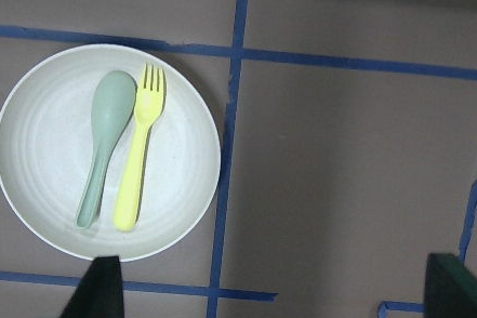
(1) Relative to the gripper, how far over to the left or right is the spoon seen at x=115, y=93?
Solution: Left by 127 millimeters.
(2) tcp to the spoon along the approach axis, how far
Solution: ~306 millimeters.
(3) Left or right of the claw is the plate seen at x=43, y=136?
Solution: Left.
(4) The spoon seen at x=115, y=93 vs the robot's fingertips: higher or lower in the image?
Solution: Higher.
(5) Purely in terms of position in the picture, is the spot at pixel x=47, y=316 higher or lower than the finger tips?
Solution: Lower.
